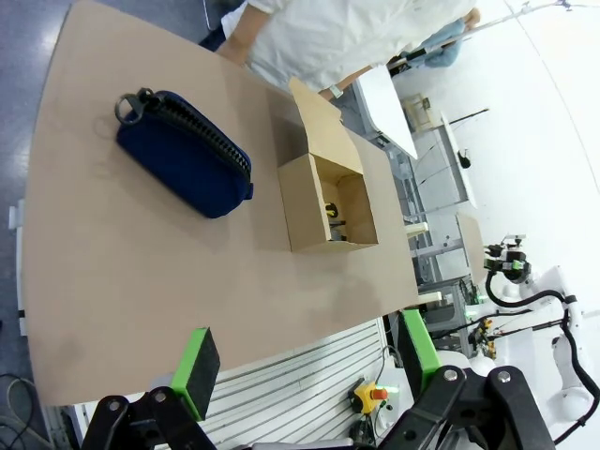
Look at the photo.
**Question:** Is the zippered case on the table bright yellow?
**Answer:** No, it is dark blue.

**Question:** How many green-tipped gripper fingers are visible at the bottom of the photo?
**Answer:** Two

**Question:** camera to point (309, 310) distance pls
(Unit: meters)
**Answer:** 0.67 meters

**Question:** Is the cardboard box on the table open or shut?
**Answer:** The cardboard box is open, with its lid flap raised.

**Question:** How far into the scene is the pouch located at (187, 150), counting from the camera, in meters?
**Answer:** 0.44 meters

